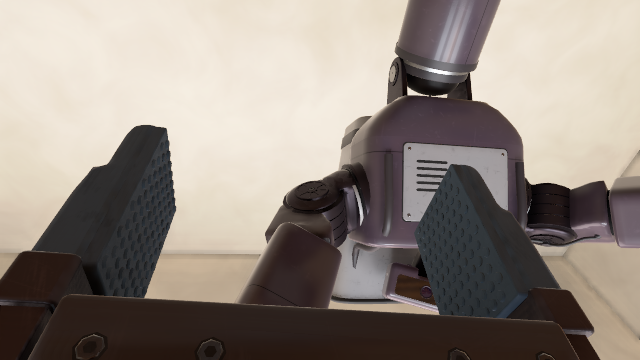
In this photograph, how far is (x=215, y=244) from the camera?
2768 mm

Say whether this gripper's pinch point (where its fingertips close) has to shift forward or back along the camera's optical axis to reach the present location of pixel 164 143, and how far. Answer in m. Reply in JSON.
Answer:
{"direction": "back", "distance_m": 0.023}

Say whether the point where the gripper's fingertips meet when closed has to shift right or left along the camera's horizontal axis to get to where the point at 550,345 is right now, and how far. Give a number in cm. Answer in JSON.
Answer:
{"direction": "right", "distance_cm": 4.9}

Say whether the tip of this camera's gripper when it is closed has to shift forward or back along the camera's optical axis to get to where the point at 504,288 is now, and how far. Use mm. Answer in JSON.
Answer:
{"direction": "back", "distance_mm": 39}

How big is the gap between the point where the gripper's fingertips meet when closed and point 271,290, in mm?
310

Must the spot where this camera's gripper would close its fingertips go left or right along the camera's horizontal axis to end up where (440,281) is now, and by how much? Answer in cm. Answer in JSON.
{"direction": "right", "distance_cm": 4.6}

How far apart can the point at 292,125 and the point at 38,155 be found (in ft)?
5.076

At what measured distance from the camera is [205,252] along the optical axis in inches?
110.30

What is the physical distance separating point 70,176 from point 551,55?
312.6 cm

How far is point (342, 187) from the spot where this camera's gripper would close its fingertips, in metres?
0.491

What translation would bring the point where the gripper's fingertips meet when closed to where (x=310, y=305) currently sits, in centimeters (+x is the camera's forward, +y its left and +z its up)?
(29.0, 0.7, -14.4)

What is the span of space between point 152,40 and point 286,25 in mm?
712

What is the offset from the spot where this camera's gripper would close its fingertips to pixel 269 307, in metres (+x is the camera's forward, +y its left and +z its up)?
(-0.066, 0.005, -0.020)

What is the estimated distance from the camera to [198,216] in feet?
8.509

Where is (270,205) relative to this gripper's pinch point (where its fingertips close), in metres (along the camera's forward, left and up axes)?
(2.492, 0.358, -0.184)

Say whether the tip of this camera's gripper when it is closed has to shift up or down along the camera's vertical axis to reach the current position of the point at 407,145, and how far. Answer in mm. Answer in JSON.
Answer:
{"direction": "up", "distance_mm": 61}

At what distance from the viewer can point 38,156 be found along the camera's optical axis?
217.7cm

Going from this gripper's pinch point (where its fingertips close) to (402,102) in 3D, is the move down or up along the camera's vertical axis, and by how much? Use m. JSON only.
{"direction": "up", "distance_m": 0.140}

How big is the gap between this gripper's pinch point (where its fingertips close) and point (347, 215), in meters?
0.524

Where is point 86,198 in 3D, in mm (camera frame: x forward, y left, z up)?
(84, 55, -4)
